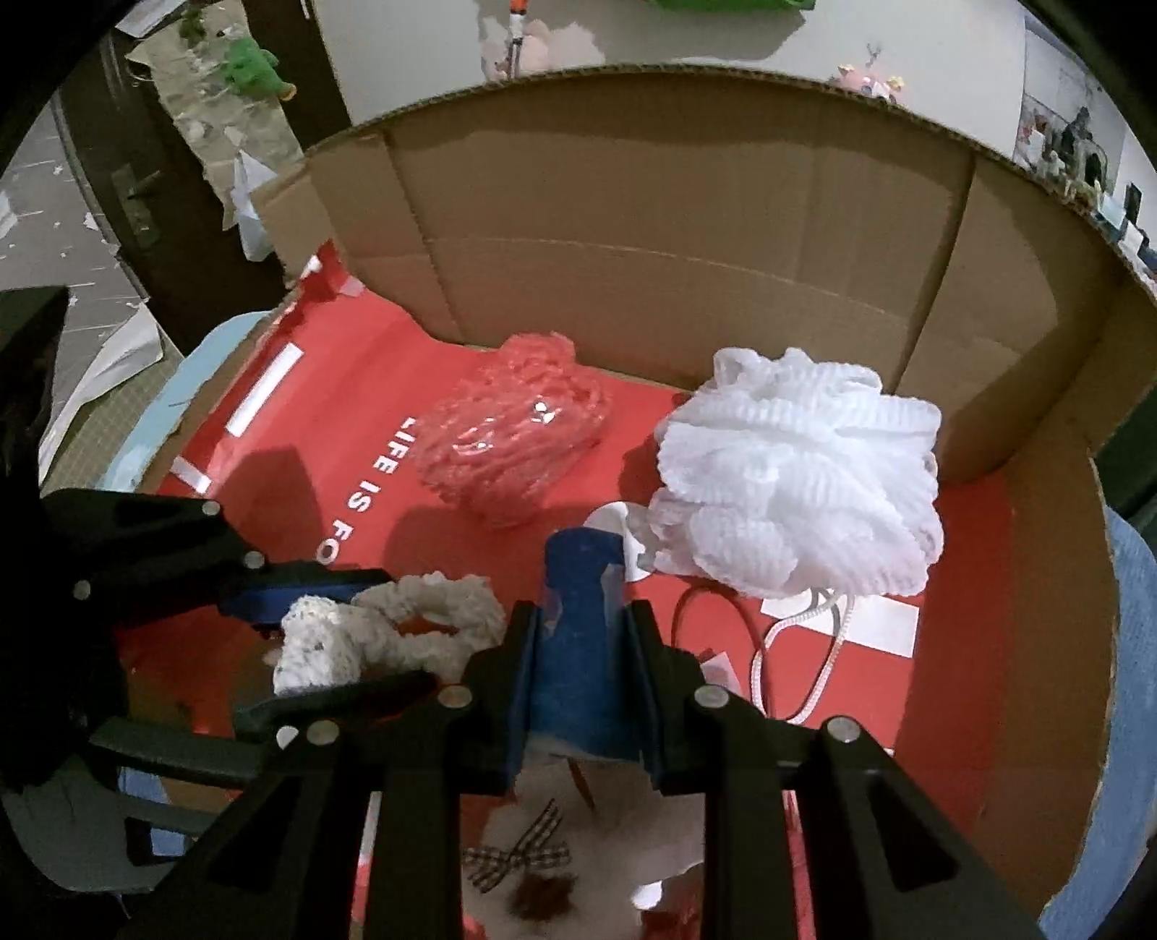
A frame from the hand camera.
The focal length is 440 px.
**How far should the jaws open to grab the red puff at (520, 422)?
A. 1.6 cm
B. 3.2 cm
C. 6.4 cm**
C

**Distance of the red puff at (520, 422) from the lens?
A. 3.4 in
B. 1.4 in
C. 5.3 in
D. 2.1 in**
C

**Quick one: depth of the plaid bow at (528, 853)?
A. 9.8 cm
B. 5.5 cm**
A

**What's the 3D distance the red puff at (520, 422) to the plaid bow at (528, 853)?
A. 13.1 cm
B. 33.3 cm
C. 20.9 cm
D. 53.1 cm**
A

